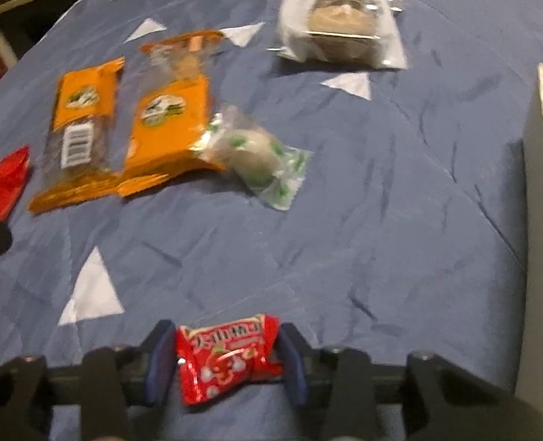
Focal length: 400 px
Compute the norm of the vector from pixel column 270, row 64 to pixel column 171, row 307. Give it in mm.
183 millimeters
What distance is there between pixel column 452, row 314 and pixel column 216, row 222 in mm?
122 millimeters
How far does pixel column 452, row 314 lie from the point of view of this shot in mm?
157 millimeters
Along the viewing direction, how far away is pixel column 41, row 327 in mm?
177 millimeters
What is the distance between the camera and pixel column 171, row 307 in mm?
177 millimeters
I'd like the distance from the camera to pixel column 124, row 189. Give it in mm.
214 millimeters
